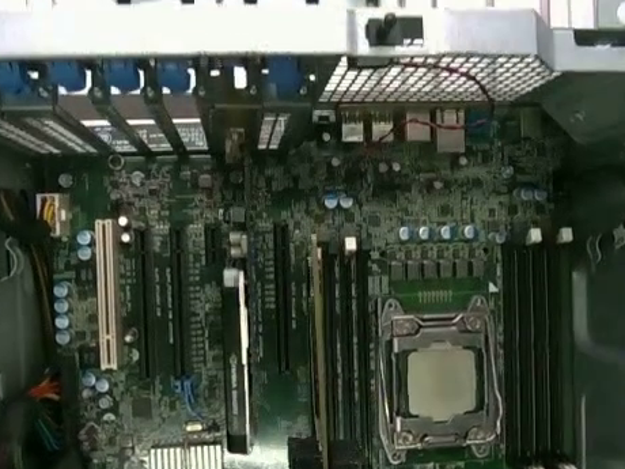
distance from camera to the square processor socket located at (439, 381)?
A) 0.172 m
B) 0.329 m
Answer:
B)
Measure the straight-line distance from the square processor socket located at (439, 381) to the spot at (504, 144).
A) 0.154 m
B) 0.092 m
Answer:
A)
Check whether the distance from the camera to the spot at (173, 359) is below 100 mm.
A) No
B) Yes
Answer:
A)
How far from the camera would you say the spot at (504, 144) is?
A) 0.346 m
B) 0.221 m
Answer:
A)
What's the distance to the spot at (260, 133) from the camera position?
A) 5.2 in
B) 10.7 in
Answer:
B)
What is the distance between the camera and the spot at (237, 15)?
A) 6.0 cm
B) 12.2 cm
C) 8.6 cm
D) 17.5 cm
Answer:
D)
